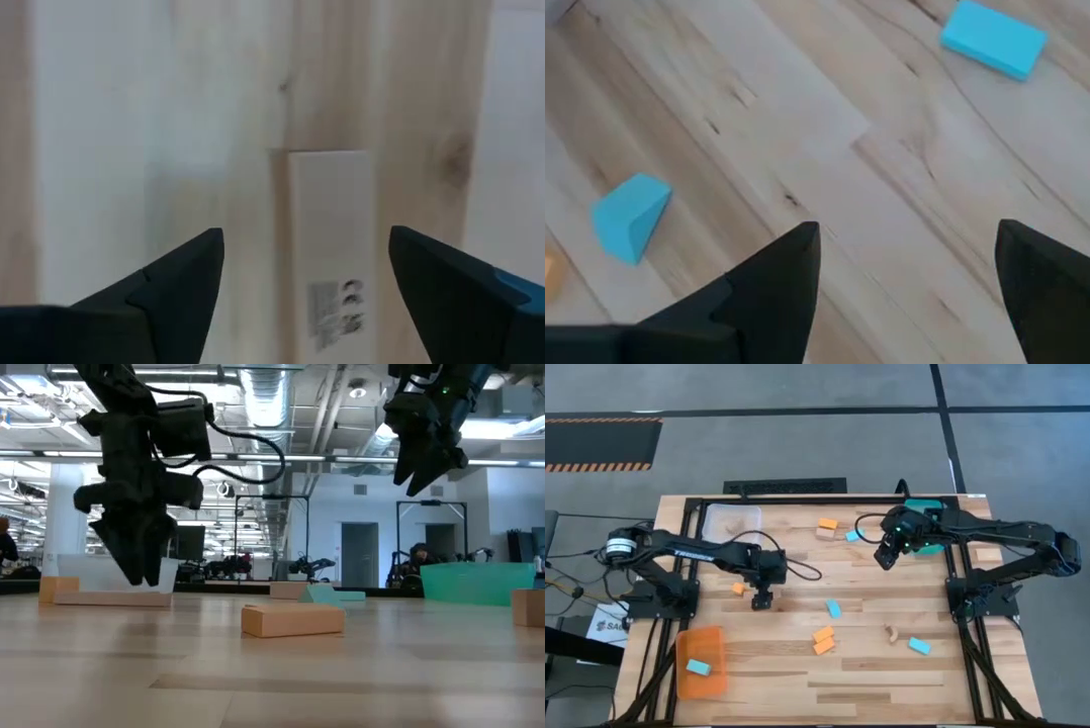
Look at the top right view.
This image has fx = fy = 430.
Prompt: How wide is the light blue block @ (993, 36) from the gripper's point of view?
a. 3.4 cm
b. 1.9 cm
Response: a

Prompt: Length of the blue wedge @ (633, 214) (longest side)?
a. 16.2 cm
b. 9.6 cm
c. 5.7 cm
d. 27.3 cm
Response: c

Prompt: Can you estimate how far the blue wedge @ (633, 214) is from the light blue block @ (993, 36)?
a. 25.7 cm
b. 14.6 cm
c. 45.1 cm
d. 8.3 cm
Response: a

